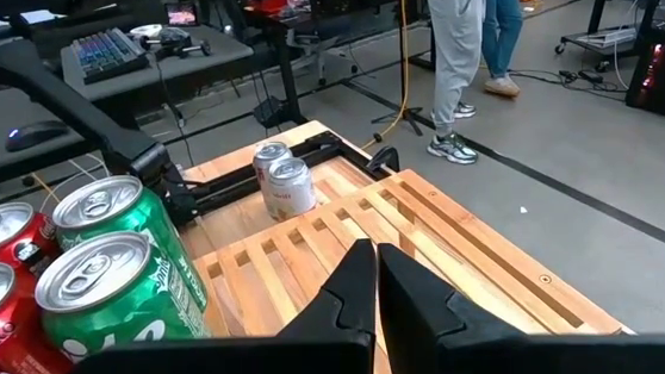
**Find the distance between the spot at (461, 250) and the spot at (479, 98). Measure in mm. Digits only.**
2761

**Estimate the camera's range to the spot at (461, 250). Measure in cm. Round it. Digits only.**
34

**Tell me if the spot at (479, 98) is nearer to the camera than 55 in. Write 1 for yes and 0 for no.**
0

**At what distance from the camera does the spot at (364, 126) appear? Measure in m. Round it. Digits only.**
2.67

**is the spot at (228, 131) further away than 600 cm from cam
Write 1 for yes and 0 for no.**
0

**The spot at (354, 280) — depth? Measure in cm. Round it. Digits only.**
8

